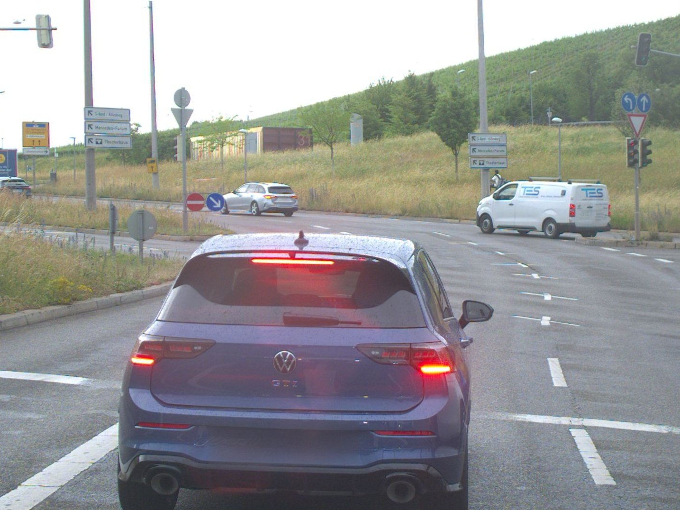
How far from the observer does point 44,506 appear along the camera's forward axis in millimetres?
8650

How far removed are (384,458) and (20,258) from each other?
15.6 m

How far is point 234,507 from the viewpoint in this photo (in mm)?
7623

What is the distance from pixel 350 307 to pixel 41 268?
14.9 m

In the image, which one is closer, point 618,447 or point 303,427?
point 303,427

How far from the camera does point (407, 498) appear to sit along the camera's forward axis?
7.51 meters

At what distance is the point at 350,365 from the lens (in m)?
7.49

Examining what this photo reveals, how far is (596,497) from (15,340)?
10442 millimetres

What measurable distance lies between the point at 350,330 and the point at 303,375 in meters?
0.30

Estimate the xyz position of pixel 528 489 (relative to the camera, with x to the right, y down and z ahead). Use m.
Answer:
(1.10, 1.36, 9.48)

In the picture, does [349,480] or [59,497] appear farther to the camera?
[59,497]

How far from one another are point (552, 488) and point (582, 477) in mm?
613

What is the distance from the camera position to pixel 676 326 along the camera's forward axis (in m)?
22.9

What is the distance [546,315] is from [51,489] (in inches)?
634

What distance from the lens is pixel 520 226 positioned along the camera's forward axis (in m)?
55.2

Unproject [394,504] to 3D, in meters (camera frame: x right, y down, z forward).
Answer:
(0.26, 1.18, 7.73)

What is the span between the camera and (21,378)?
1477 cm

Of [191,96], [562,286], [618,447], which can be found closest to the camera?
[618,447]

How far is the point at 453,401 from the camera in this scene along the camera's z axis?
7.60m

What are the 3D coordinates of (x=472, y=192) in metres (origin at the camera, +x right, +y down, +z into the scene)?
(6.09, -2.87, 74.76)

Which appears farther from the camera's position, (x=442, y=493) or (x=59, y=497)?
(x=59, y=497)

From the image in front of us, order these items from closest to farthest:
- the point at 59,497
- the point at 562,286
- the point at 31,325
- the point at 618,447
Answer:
1. the point at 59,497
2. the point at 618,447
3. the point at 31,325
4. the point at 562,286

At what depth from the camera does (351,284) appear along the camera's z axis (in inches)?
298
